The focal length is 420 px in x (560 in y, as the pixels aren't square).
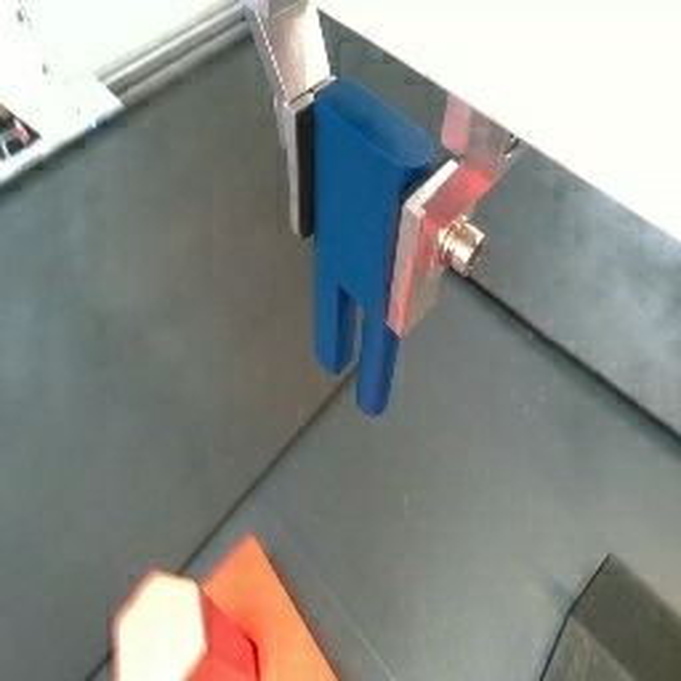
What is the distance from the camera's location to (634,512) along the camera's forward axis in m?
0.307

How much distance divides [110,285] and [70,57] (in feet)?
1.816

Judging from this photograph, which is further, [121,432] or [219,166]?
[219,166]

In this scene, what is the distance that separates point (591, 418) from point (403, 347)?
0.162 meters

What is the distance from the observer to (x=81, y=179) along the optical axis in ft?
0.847

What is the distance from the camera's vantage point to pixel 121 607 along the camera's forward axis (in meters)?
0.273

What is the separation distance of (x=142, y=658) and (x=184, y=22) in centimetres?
80.7

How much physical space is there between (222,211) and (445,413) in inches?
8.48

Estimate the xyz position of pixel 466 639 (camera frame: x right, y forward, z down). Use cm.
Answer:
(8.9, 27.3, 14.7)

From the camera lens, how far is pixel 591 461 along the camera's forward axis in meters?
0.326

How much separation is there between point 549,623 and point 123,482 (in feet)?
0.957

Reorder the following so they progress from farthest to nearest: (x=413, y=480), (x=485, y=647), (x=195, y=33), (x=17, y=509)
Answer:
1. (x=195, y=33)
2. (x=413, y=480)
3. (x=485, y=647)
4. (x=17, y=509)

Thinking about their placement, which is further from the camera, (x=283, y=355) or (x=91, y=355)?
(x=283, y=355)

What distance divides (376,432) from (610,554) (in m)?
0.169

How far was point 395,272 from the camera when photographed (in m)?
0.129

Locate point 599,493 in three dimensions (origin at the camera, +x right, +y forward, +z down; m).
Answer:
(0.204, 0.314, 0.086)

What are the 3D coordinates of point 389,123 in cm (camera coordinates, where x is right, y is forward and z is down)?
(1.7, 12.3, -4.9)

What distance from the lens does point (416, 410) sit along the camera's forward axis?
0.352 m

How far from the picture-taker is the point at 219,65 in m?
0.300

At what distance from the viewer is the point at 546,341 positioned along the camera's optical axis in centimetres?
37.9

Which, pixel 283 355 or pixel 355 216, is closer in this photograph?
pixel 355 216

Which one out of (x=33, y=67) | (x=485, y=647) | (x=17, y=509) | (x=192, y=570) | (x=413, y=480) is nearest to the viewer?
(x=17, y=509)

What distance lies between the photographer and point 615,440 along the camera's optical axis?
0.333 m
